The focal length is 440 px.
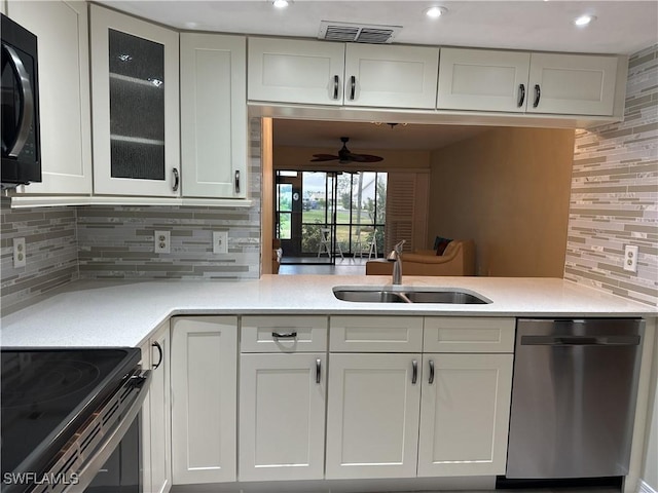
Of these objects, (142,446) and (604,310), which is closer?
(142,446)

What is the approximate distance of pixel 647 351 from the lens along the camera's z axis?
199cm

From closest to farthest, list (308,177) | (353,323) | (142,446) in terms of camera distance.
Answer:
(142,446) → (353,323) → (308,177)

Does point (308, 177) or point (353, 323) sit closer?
point (353, 323)

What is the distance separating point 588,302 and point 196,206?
2.02 metres

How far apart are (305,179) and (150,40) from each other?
688cm

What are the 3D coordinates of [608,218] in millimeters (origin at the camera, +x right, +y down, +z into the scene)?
(1452, -147, 2264)

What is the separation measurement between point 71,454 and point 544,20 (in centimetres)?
214

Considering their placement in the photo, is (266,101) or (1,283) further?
(266,101)

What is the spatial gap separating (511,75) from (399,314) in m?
1.27

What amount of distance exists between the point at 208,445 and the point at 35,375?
3.14 ft

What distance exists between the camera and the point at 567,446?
2.01 m

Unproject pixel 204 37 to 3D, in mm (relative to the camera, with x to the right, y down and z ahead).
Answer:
(-564, -945, 1966)

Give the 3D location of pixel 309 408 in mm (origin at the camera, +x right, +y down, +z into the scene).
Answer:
(-84, 712, 1913)

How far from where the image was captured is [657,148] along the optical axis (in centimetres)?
199

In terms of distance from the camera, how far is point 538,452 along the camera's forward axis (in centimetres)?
201

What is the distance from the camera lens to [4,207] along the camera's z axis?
1.61 m

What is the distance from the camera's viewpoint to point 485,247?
555cm

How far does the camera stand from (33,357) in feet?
4.09

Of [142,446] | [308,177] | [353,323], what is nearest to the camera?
[142,446]

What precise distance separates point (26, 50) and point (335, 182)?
777 centimetres

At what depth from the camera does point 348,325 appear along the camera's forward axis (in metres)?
1.88

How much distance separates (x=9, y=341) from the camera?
1.36 m
